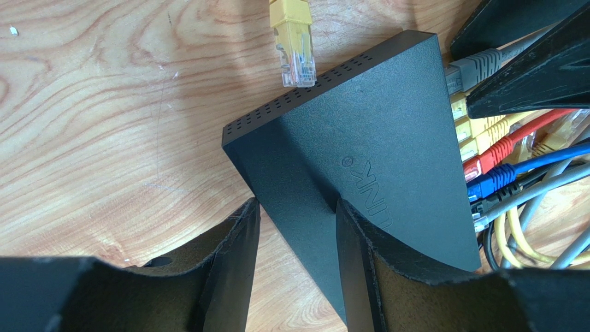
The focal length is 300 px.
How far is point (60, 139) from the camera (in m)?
0.134
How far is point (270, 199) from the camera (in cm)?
14.1
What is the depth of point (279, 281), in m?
0.204
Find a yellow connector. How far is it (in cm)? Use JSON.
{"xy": [296, 30], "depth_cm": 10.4}
